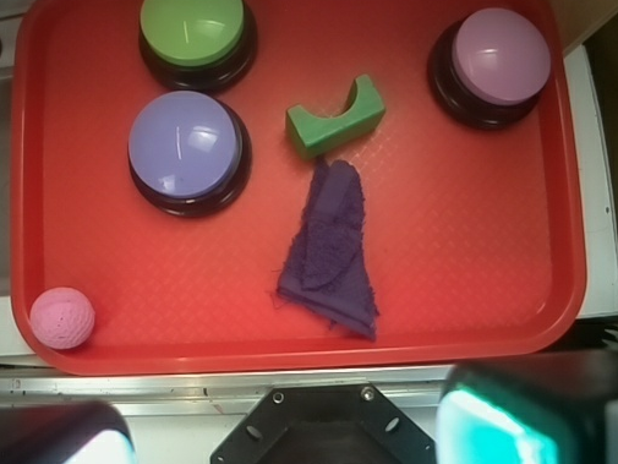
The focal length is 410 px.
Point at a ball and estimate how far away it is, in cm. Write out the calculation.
Position in the image: (61, 318)
Edges: (29, 314), (93, 323)
Size in pixels = √((93 − 29)² + (323 − 314)²) = 65 px
Actual size ≈ 4.0 cm
Distance = focal length × actual size ÷ size in pixels = 410 × 4.0 ÷ 65 = 25.2 cm
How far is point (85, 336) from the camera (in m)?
0.265
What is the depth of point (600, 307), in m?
0.305
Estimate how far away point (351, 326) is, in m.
0.284
